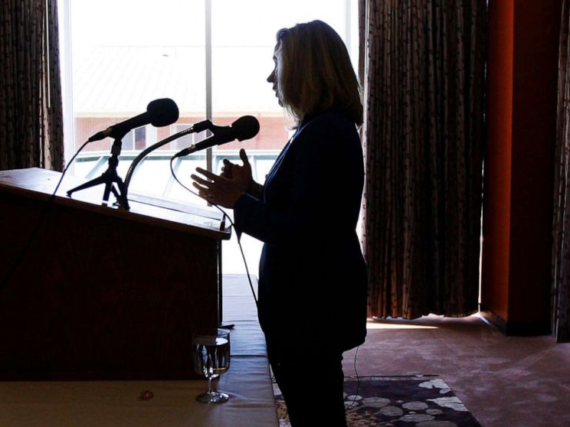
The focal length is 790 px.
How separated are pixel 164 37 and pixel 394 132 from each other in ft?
5.34

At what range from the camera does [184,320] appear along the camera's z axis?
1.56m

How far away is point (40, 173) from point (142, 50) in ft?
11.1

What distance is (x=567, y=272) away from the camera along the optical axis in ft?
13.0

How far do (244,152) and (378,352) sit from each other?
2.49m

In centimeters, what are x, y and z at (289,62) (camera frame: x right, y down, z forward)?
(1, -32, 165)

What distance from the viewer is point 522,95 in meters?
4.14

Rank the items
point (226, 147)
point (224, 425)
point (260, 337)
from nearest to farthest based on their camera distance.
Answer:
point (224, 425)
point (260, 337)
point (226, 147)

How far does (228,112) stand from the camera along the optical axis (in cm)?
588

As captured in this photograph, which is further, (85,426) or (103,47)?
(103,47)

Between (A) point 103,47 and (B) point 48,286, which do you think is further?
(A) point 103,47

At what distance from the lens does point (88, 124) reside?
5025 millimetres

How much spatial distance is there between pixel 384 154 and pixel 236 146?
4.80 meters

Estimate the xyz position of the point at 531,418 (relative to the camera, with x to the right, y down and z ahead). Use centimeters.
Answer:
(95, 79, 303)

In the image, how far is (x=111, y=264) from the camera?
1556mm

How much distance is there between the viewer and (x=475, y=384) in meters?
3.46

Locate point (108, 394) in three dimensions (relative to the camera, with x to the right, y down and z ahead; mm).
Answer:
(-327, 336, 1482)

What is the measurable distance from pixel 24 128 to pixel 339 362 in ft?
10.6

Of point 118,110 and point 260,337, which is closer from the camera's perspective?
point 260,337

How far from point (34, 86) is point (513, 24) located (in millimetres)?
2585

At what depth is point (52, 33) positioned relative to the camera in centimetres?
435

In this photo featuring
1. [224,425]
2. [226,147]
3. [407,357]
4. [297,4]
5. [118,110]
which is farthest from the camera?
[226,147]

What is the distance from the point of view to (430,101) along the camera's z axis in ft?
14.6
